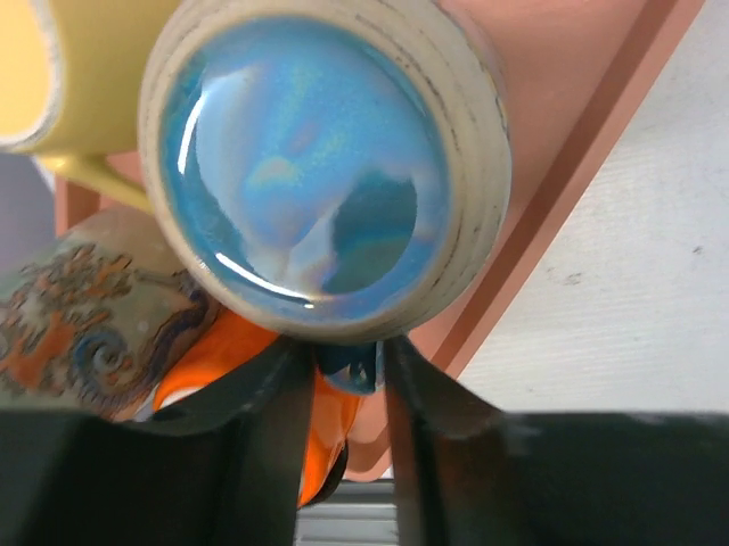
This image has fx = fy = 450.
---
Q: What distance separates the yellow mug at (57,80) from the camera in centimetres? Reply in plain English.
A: It's about 11.2 centimeters away.
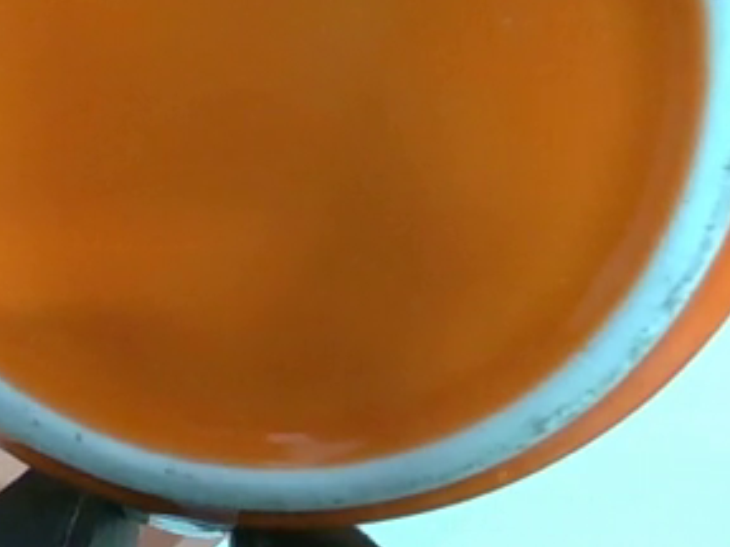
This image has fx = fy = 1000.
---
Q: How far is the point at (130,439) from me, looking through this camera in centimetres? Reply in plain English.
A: Roughly 8.4 centimeters.
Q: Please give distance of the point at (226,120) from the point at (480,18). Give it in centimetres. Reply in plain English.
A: Best guess: 2.0 centimeters.
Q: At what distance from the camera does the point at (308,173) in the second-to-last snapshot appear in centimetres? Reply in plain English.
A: That's 9.5 centimeters.
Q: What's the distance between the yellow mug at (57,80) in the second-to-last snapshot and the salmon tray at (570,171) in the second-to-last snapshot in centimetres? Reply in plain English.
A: approx 16.6 centimeters
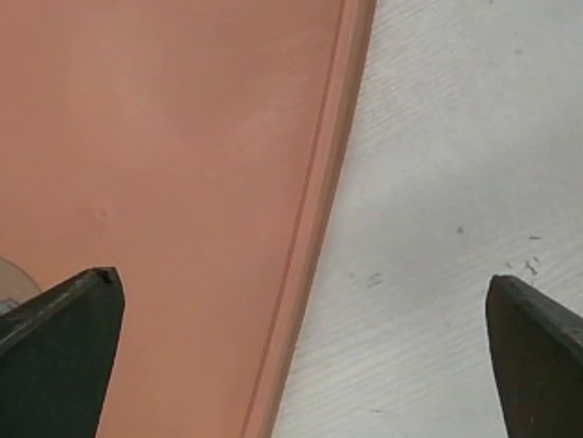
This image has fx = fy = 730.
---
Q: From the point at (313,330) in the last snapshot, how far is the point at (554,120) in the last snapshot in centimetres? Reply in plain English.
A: Close to 17.0 centimeters.
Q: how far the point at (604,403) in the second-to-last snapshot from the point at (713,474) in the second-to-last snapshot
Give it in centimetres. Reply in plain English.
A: approx 21.1 centimeters
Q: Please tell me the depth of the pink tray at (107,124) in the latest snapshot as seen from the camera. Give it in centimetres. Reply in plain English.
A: I'd say 38.8 centimeters.
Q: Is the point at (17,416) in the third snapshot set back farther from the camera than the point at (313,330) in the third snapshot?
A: No.
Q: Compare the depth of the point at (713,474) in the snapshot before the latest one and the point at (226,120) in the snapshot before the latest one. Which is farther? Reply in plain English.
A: Probably the point at (713,474) in the snapshot before the latest one.
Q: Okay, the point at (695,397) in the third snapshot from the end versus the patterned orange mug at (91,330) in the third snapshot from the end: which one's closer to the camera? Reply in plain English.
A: The patterned orange mug at (91,330) in the third snapshot from the end is nearer.
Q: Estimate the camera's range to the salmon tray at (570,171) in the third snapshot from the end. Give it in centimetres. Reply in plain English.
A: I'd estimate 16.8 centimeters.
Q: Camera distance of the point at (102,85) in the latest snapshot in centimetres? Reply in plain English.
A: Looks like 38.6 centimeters.
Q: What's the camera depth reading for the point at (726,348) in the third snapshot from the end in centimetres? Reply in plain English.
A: Approximately 21.6 centimeters.
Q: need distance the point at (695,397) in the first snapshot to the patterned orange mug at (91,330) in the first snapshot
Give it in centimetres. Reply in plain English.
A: About 28.7 centimeters.
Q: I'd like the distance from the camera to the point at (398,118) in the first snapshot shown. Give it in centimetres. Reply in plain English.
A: Close to 8.6 centimeters.
